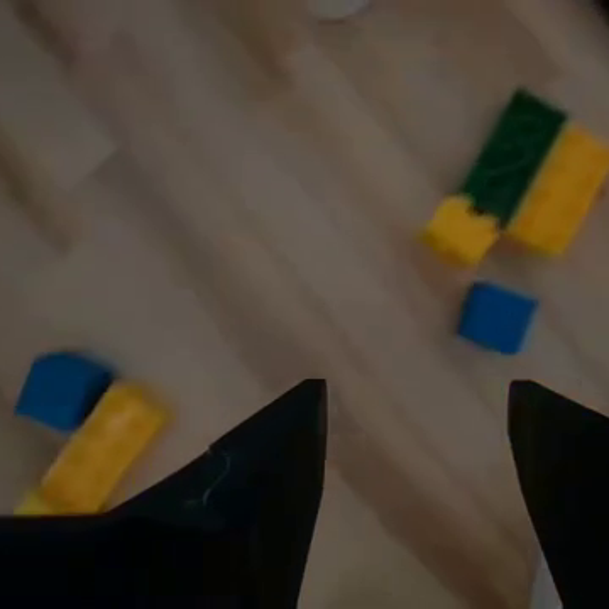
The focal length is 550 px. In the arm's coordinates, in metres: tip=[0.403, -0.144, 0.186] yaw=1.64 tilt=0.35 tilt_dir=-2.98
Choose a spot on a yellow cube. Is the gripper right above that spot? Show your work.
Yellow cube: at (460, 234)
Where the gripper would land: (400, 339)
Error right in the image ≈ 0.028 m
Error up in the image ≈ 0.053 m
Image right, in the arm's axes = (cos(yaw), sin(yaw)) = (cos(1.64), sin(1.64)) = (-0.069, 0.998)
Image up, in the arm's axes = (-sin(yaw), cos(yaw)) = (-0.998, -0.069)
Move = error right × image right + error up × image up = 0.028 × (-0.069, 0.998) + 0.053 × (-0.998, -0.069) = (-0.055, 0.024) m
New position = tip + move = (0.403, -0.144) + (-0.055, 0.024) = (0.348, -0.120) m
Distance to move = √((-0.055)² + 0.024²) = 0.060 m
Lined up (within 0.02 m)? 0.060 ≥ 0.02, so no
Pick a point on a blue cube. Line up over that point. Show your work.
Blue cube: at (498, 310)
Where the gripper would land: (400, 339)
Error right in the image ≈ 0.047 m
Error up in the image ≈ 0.016 m
Image right, in the arm's axes = (cos(yaw), sin(yaw)) = (cos(1.64), sin(1.64)) = (-0.069, 0.998)
Image up, in the arm's axes = (-sin(yaw), cos(yaw)) = (-0.998, -0.069)
Move = error right × image right + error up × image up = 0.047 × (-0.069, 0.998) + 0.016 × (-0.998, -0.069) = (-0.019, 0.046) m
New position = tip + move = (0.403, -0.144) + (-0.019, 0.046) = (0.384, -0.098) m
Distance to move = √((-0.019)² + 0.046²) = 0.050 m
Already lined up (within 0.02 m)? 0.050 ≥ 0.02, so no
